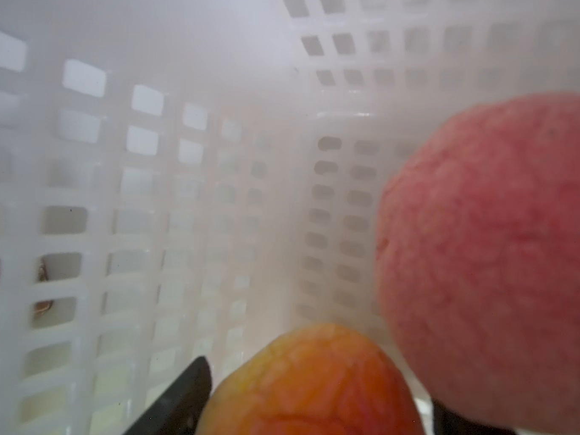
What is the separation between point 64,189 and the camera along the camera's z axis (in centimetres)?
6.9

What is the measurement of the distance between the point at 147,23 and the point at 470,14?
7.9 centimetres

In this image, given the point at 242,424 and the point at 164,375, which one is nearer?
the point at 242,424

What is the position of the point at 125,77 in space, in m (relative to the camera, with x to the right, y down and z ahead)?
(-0.040, -0.033, 0.075)

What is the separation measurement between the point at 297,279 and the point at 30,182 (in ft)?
0.286

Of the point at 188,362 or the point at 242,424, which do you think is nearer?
the point at 242,424

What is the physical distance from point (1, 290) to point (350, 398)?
0.077 m

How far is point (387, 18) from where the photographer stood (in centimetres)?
7.1

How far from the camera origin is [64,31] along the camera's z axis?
0.215 feet

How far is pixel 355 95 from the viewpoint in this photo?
101mm

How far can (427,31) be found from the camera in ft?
0.234

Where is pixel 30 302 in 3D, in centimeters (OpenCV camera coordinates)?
(-5.7, 1.7, 7.0)

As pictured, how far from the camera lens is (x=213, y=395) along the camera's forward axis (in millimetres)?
80

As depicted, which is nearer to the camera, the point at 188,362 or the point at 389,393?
the point at 389,393

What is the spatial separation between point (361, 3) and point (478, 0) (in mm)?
28

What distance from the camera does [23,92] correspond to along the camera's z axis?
64 millimetres

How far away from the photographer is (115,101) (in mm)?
74

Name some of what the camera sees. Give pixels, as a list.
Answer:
- pink peach [547, 265]
